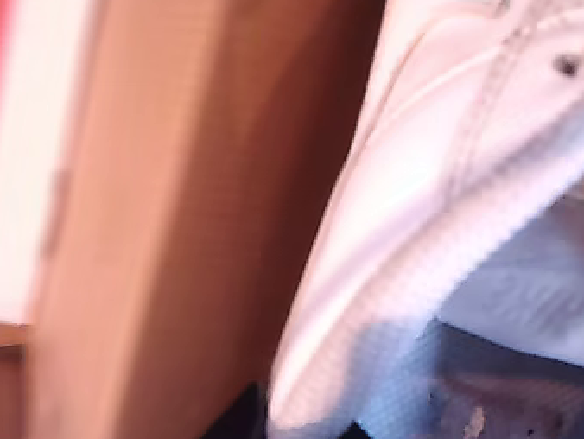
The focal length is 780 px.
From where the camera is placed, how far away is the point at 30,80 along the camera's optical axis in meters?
0.378

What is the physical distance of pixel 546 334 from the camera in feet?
0.519

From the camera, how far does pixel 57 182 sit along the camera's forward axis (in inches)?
15.27

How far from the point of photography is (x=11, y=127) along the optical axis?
0.390 meters

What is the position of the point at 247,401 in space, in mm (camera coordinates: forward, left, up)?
(120, 7, -28)

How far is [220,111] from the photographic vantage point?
7.16 inches

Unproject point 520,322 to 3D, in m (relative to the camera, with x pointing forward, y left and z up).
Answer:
(0.159, -0.046, -0.021)

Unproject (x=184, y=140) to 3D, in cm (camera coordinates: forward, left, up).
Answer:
(18.2, 2.5, 1.8)

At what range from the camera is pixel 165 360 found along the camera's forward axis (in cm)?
19.6

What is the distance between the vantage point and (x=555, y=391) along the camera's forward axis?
0.530 ft

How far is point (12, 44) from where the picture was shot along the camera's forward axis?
37.1 centimetres

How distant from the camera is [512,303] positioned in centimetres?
15.9
